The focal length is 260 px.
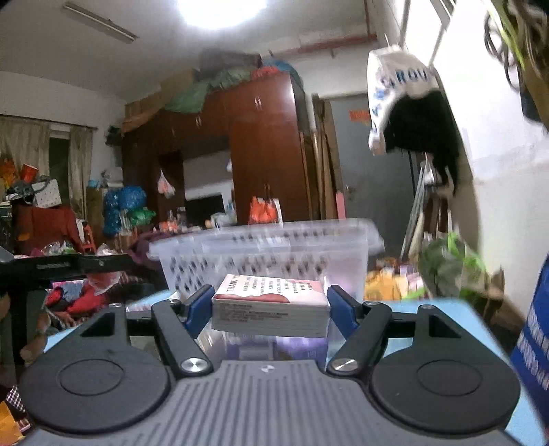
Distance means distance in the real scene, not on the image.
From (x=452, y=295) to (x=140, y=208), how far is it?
334.3 cm

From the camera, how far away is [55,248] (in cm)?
214.2

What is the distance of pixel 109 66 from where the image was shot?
100.52 inches

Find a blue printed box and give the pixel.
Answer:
[532, 340]

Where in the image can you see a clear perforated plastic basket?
[264,254]

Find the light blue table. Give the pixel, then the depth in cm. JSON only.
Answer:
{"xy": [464, 313], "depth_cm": 26.7}

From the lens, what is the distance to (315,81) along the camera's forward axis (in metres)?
2.770

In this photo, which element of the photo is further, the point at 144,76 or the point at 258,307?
the point at 144,76

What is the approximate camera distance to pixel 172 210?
3319 mm

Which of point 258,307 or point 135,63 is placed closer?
point 258,307

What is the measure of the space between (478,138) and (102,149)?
4.531m

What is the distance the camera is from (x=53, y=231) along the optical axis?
220.5 cm

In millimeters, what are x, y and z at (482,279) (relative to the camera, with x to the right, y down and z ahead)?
(755, 180, 673)

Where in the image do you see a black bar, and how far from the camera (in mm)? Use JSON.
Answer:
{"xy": [69, 266], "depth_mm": 186}

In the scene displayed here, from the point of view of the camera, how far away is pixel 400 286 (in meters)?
0.973

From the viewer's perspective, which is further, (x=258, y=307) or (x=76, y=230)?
(x=76, y=230)

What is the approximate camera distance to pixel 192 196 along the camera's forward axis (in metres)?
3.514

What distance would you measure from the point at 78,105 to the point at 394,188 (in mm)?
4592

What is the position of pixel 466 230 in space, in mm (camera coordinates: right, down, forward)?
(979, 4, 1015)

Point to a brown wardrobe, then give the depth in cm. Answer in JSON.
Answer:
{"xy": [261, 151], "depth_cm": 255.0}

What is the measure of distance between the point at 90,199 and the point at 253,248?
154.87 inches

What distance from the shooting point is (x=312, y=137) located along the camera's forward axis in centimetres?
275.0
